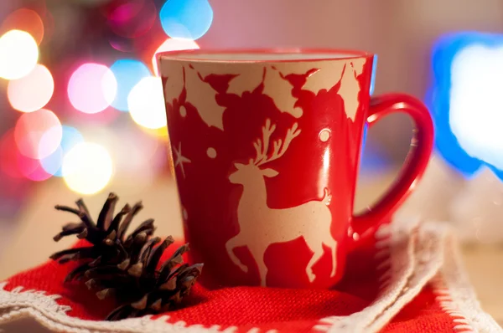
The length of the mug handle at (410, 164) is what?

Roughly 6.6 centimetres.

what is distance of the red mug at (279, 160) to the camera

28.2 centimetres or so.

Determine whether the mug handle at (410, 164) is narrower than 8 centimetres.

Yep

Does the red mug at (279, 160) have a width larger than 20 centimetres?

Nope

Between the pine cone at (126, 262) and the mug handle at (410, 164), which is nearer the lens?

Going with the pine cone.

